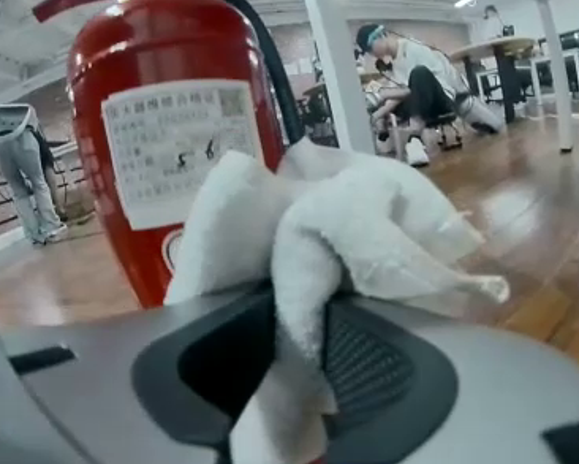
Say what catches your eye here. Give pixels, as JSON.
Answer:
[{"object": "extinguisher", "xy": [163, 157]}, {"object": "cloth", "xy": [318, 222]}]

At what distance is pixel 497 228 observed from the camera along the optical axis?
1.498 feet

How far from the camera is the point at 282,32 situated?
318.0 cm

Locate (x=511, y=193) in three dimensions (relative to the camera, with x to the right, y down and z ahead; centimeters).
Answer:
(67.1, -7.2, 55.8)

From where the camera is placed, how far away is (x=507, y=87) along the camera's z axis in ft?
4.27

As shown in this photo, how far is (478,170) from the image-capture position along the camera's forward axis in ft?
2.61

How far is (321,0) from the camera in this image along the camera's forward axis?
0.24m

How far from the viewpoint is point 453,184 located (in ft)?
2.46

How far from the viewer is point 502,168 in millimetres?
738

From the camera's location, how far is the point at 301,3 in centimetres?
280.6
